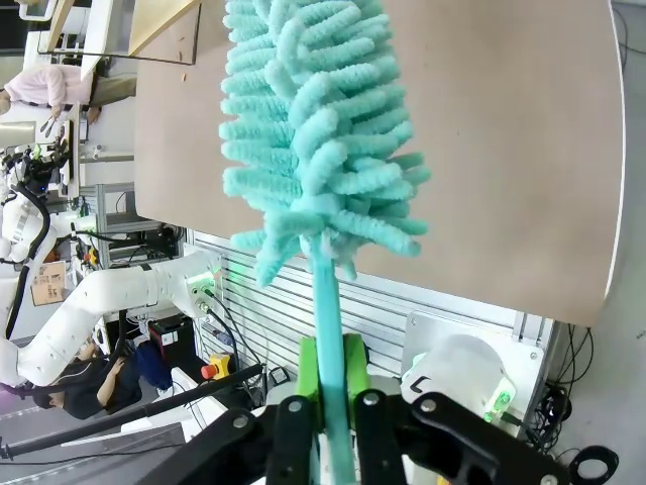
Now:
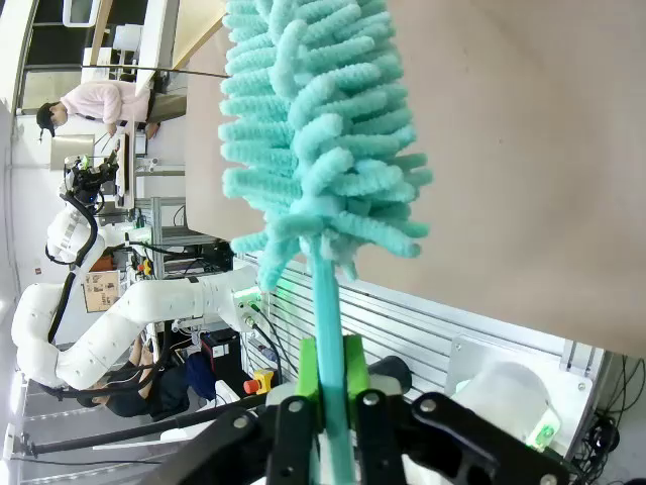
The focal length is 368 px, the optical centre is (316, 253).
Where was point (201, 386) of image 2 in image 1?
[153, 375]
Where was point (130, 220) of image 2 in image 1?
[74, 209]
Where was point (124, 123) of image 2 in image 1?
[68, 108]
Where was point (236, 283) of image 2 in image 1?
[189, 269]
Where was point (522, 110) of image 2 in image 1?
[477, 105]
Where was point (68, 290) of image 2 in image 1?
[23, 284]
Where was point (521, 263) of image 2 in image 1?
[474, 243]
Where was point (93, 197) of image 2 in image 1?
[44, 187]
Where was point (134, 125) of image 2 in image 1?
[79, 111]
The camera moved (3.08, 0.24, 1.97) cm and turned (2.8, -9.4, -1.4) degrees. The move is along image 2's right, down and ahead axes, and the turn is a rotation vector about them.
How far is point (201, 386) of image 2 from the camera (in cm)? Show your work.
In image 1: (153, 375)
Lens distortion: too large to triangulate
Depth ≈ 196.2 cm
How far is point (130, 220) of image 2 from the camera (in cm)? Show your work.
In image 1: (74, 209)
Lens distortion: too large to triangulate
Depth ≈ 237.0 cm
